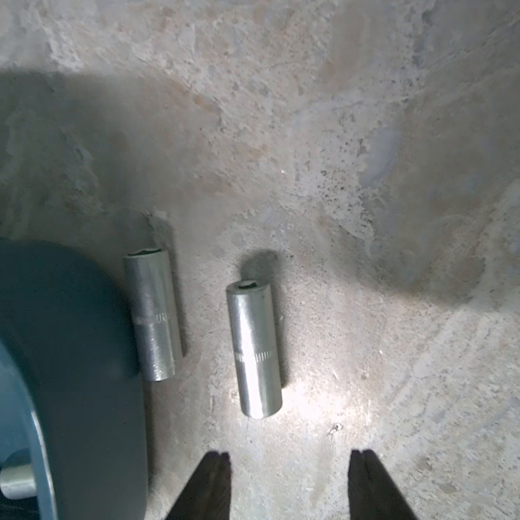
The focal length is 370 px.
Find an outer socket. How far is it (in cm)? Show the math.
Pixel: (250, 303)
Edge pixels: (233, 351), (276, 346)
Span in pixels = sqrt((276 - 233)^2 + (351 - 346)^2) = 43 px
True span ≈ 1.6 cm
Depth = focal length * true span / span in pixels = 370 * 1.6 / 43 = 13.8 cm
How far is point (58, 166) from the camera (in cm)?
14.5
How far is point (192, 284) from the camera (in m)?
0.146
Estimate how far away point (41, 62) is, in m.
0.138
